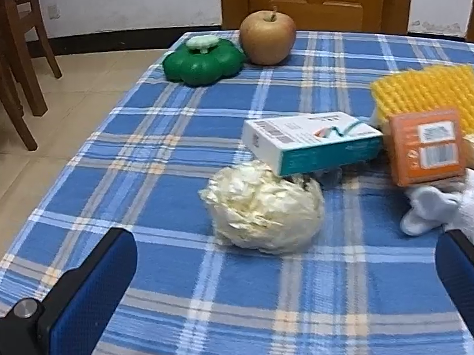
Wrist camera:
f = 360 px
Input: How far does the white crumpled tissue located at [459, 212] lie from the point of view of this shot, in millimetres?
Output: approximately 192 mm
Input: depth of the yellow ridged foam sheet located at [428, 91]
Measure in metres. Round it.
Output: approximately 0.25 m
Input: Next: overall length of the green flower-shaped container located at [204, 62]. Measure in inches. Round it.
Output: approximately 4 in
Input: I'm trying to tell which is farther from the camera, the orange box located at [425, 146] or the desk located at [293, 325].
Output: the orange box
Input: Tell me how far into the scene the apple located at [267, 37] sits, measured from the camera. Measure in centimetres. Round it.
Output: approximately 40 cm
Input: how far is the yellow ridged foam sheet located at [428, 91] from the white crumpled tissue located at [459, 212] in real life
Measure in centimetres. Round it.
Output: approximately 10 cm
